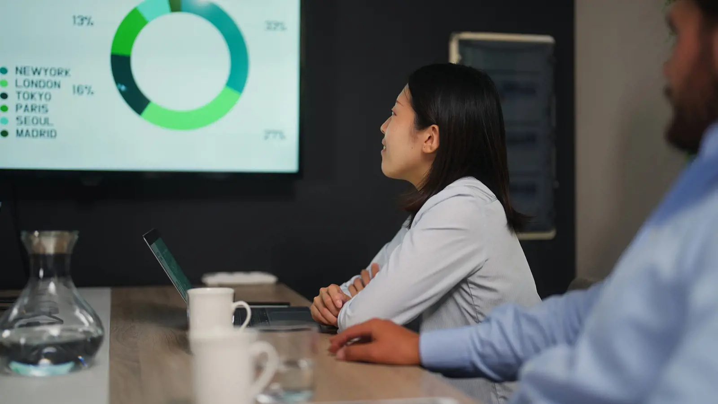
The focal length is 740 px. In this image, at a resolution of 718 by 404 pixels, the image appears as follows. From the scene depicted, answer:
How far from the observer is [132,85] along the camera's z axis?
9.08 ft

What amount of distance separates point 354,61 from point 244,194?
710 millimetres

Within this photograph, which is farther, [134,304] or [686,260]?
[134,304]

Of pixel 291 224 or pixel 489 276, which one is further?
pixel 291 224

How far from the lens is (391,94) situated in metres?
3.12

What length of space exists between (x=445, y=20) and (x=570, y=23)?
61 centimetres

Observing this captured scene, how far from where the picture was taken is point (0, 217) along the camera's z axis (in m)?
2.74

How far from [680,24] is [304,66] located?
2134 millimetres

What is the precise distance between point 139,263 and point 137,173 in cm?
36

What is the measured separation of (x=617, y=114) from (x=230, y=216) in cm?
166

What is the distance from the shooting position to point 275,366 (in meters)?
1.02

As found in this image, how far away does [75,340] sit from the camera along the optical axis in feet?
4.14

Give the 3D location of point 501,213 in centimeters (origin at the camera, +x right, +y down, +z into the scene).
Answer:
(33, 3, 175)

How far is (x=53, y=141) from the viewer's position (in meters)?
2.69

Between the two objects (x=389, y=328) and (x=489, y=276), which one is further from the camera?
(x=489, y=276)

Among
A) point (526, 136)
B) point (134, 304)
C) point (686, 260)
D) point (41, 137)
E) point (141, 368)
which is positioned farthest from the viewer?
point (526, 136)

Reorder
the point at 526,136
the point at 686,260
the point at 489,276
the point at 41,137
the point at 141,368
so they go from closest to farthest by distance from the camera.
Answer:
1. the point at 686,260
2. the point at 141,368
3. the point at 489,276
4. the point at 41,137
5. the point at 526,136

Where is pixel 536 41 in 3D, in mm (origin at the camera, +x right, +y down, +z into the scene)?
(776, -698, 3242)

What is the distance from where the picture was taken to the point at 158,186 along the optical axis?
288 cm

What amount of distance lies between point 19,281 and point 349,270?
1259mm

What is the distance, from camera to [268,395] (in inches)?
42.1

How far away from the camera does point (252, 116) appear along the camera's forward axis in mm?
2887

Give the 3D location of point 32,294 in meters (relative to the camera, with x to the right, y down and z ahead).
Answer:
(-0.55, 0.16, 1.26)
